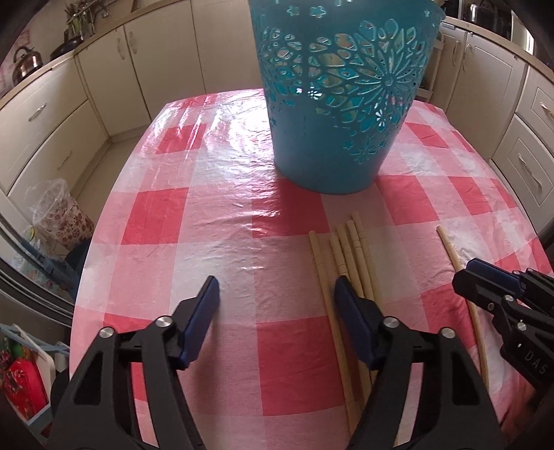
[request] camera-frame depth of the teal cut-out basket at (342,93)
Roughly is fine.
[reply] About 0.09 m
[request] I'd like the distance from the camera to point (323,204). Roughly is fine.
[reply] About 0.16 m
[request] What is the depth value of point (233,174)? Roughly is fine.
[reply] About 0.18 m
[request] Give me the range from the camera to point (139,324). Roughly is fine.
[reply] About 0.10 m
